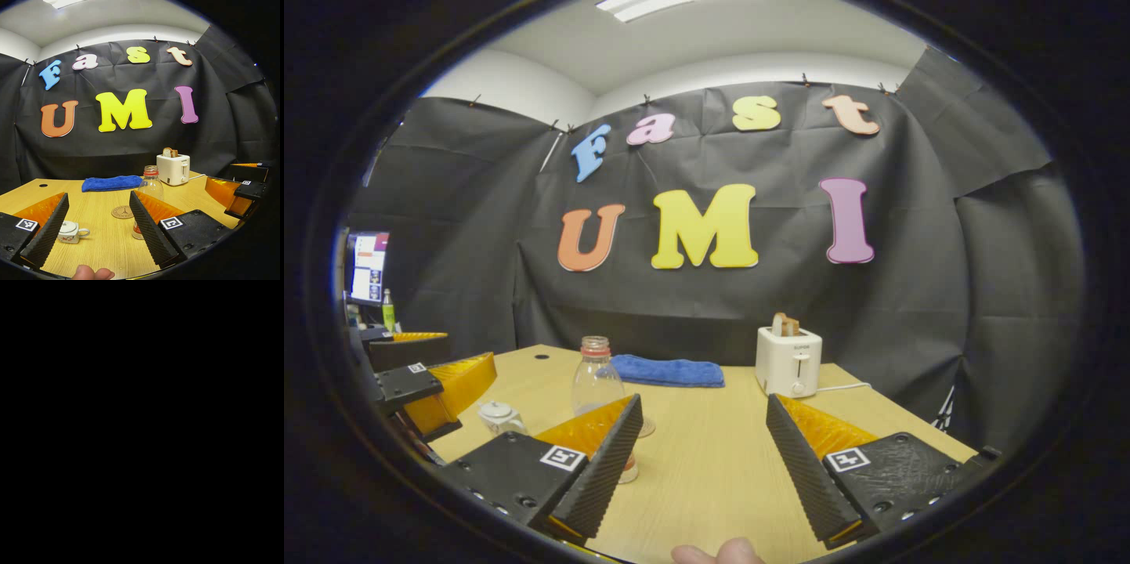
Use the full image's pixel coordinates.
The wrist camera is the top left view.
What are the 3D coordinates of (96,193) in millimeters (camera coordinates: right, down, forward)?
(-187, 290, 508)

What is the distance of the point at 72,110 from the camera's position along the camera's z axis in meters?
0.75

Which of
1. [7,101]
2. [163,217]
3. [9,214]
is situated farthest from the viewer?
[7,101]

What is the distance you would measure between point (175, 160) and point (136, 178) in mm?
254

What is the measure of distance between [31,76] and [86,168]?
3.784 feet

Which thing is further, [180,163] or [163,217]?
[180,163]

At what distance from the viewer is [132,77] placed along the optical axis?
0.81 metres

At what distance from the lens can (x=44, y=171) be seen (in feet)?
2.22

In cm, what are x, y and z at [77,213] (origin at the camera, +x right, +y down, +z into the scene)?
(-19.3, 29.2, 31.8)

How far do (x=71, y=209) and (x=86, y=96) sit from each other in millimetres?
797

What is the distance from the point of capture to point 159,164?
0.69 m

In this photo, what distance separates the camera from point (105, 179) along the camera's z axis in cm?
65.9

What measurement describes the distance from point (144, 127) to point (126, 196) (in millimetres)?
466

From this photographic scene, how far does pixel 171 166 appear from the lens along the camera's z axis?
0.58m

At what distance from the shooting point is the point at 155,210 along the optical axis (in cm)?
10.2

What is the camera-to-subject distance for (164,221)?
75 millimetres

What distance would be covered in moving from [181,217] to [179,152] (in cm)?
76.1

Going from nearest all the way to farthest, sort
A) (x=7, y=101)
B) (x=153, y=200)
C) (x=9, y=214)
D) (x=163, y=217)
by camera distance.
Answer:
(x=163, y=217) < (x=153, y=200) < (x=9, y=214) < (x=7, y=101)

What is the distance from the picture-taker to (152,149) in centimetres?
76.7

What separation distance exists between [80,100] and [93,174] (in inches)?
23.27

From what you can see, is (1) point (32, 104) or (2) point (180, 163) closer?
(2) point (180, 163)

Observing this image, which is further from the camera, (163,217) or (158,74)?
(158,74)

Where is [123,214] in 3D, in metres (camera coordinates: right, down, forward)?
(-0.032, 0.276, 0.344)
